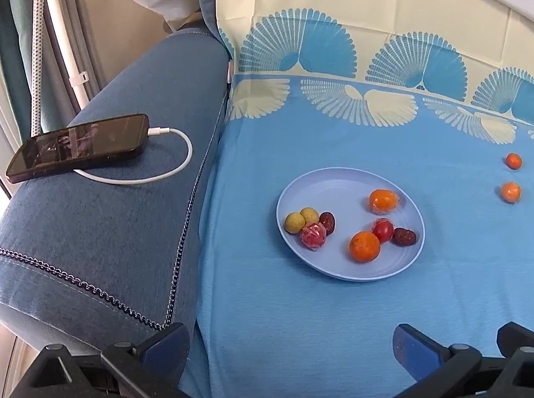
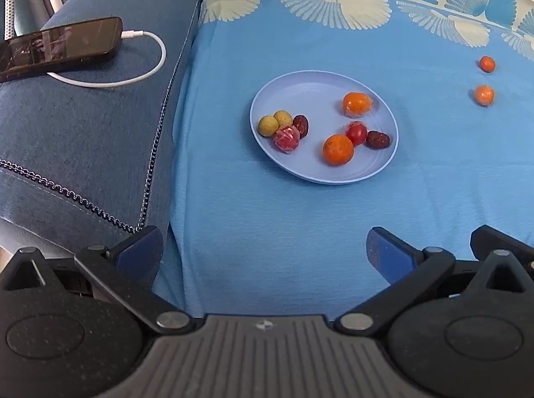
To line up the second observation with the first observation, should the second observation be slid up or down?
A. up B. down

B

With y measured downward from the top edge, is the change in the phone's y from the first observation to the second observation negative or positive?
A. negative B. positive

A

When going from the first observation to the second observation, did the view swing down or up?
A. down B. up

A

